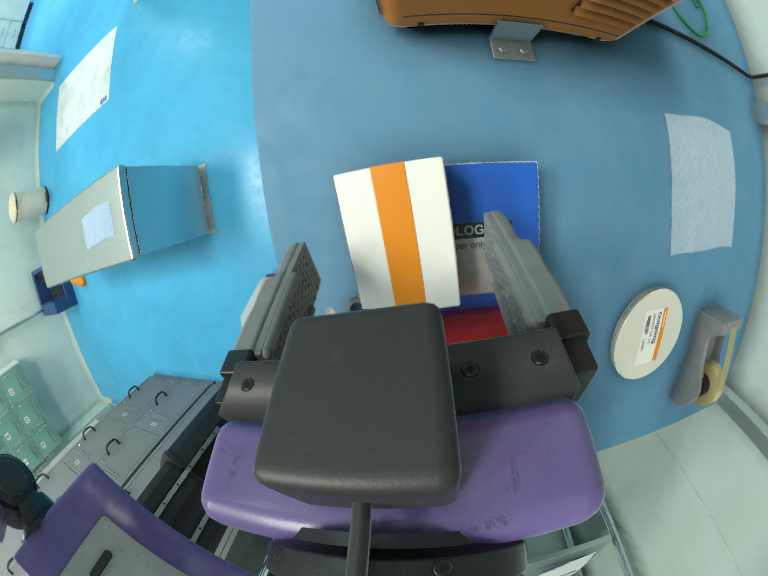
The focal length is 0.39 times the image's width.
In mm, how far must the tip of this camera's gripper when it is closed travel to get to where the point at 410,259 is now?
25

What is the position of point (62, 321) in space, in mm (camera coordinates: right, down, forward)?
(-2921, 304, 1525)

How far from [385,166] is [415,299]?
0.278ft

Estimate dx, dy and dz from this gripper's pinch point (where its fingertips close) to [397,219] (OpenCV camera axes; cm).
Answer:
(0.1, -1.9, 1.4)

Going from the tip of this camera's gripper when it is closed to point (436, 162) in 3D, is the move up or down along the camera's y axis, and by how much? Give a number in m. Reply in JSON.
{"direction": "up", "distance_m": 0.050}

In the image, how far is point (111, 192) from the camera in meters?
0.667

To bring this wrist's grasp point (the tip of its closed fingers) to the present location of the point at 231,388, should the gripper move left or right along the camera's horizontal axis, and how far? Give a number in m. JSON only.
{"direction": "left", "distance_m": 0.051}

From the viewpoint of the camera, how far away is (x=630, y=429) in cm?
29.9

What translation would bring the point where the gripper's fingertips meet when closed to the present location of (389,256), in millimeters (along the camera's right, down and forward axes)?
(-3, 2, 24)

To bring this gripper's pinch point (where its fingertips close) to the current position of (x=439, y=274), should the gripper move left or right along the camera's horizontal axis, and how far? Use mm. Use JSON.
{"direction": "right", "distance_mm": 28}

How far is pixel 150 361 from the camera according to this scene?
150.1 cm

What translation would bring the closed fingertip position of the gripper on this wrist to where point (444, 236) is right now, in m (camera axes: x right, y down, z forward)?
(0.029, -0.009, 0.016)

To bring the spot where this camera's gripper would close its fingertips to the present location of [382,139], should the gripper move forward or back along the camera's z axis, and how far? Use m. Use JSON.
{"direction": "forward", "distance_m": 0.067}

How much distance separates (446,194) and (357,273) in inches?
2.89

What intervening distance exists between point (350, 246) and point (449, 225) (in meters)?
0.061

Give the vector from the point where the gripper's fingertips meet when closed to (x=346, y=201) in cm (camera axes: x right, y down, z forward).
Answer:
(-2.9, -3.0, 1.3)

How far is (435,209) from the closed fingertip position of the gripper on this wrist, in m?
0.035

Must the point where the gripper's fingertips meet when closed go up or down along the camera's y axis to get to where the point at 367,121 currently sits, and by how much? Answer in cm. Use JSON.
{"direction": "up", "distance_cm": 11.7}

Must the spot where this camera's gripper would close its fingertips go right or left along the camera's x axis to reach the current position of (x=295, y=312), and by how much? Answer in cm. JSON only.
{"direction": "left", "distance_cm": 4.7}

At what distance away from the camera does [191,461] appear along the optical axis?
0.498 m
